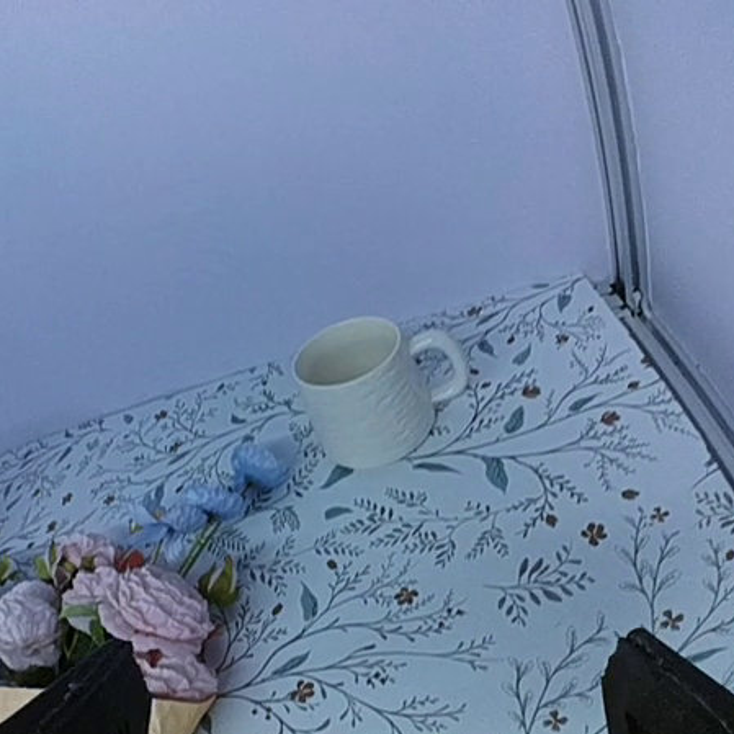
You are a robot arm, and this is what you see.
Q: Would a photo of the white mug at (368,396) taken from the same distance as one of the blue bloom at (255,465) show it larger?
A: yes
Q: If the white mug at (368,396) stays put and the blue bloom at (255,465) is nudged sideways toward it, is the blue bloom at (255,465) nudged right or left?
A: right
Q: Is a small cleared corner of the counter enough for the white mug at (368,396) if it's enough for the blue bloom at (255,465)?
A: no
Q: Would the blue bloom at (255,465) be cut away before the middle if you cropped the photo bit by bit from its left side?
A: yes
